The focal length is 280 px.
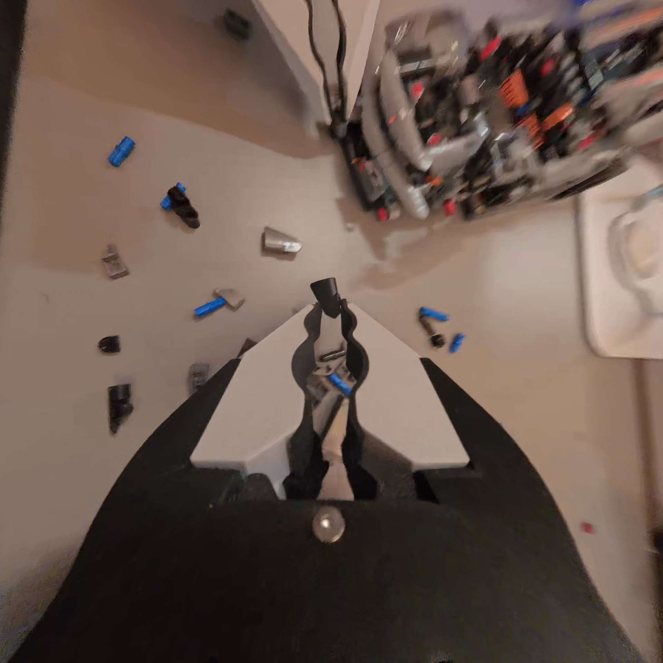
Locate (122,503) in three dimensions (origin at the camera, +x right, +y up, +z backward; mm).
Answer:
(-42, -34, -55)

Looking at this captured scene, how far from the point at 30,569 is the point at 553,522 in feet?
0.64

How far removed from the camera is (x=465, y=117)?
0.18 metres

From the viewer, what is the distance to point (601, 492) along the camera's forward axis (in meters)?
0.26

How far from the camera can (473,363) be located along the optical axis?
21.7cm

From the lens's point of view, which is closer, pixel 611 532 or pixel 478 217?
pixel 478 217

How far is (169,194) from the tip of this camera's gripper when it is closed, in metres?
0.10

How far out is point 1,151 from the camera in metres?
0.13

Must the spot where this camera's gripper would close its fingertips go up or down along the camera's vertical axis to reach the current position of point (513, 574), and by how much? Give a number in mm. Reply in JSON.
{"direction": "down", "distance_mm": 53}

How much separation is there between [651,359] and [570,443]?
0.16 metres

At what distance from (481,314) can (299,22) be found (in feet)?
0.69

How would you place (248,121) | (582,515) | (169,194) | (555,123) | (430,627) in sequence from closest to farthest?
(430,627)
(169,194)
(248,121)
(555,123)
(582,515)

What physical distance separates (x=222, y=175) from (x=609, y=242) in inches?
14.66

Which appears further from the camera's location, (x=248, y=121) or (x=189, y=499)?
(x=248, y=121)

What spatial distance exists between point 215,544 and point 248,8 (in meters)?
0.28

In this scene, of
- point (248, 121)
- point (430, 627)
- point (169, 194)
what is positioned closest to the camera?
point (430, 627)

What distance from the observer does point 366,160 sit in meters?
0.18

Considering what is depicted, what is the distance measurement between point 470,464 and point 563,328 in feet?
0.89

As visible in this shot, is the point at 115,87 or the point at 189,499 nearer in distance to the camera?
the point at 189,499

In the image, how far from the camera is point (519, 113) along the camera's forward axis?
205 millimetres

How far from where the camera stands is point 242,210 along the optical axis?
0.17 metres

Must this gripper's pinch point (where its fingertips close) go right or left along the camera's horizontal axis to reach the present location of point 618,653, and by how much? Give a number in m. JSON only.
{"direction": "right", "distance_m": 0.040}

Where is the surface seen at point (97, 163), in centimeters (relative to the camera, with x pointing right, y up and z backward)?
(-11.9, 8.6, -14.2)

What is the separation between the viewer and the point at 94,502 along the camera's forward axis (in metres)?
0.13

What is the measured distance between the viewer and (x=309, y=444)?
0.08 meters

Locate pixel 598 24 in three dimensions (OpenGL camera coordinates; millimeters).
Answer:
(178, 205, -186)

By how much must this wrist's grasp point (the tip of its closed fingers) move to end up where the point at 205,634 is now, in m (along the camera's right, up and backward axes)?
(-0.018, -0.056, 0.114)
